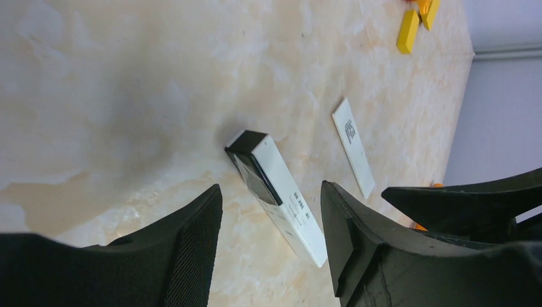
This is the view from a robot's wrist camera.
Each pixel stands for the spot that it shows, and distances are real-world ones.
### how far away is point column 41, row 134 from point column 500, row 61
~95.4 cm

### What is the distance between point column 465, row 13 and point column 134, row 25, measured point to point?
~70.2 cm

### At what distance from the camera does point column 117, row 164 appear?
~14.5 cm

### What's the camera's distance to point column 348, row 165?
~32.5 cm

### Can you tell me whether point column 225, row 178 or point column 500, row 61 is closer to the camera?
point column 225, row 178

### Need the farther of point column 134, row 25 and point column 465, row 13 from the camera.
point column 465, row 13

